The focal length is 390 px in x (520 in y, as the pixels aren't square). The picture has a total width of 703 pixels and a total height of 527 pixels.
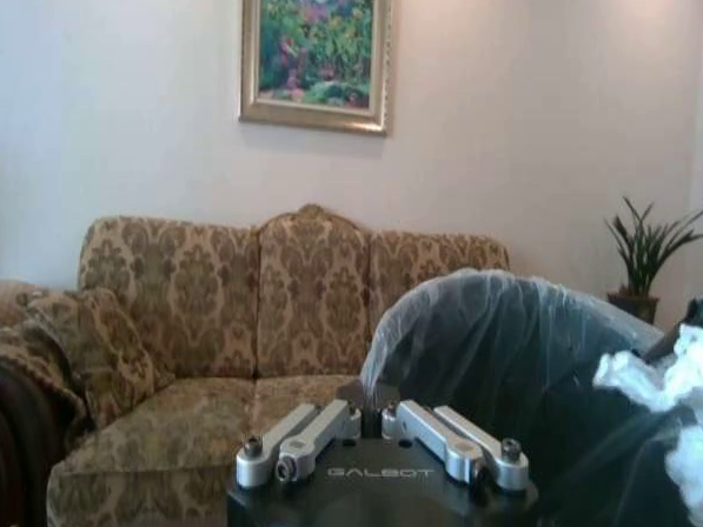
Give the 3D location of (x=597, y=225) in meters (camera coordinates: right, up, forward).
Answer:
(1.617, 0.189, 2.517)

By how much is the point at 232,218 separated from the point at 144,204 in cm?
43.9

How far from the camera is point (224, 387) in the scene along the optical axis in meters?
1.532

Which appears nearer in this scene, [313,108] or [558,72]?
[313,108]

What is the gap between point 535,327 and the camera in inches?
11.56

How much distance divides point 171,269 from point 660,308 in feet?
10.104

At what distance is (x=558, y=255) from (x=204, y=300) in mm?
2133

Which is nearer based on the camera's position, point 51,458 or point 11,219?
point 51,458

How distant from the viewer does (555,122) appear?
2.422 m

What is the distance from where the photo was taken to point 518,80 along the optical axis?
2357 millimetres

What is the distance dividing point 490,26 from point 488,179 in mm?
682

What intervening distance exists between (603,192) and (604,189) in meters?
0.014

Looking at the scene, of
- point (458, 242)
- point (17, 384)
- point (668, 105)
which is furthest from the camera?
point (668, 105)

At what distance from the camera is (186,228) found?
1.738 meters

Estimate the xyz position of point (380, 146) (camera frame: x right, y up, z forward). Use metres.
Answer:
(0.168, 0.505, 2.203)

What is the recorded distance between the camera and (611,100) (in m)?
2.500

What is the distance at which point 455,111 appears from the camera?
228.2 centimetres

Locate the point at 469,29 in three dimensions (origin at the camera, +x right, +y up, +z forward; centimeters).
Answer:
(69.7, 104.0, 227.5)

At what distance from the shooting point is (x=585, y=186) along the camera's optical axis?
8.158 ft

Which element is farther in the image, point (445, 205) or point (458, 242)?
point (445, 205)

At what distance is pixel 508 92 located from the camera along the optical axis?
7.698 ft

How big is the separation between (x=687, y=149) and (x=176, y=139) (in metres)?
3.290

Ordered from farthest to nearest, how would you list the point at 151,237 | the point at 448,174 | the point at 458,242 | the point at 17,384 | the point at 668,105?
the point at 668,105 → the point at 448,174 → the point at 458,242 → the point at 151,237 → the point at 17,384
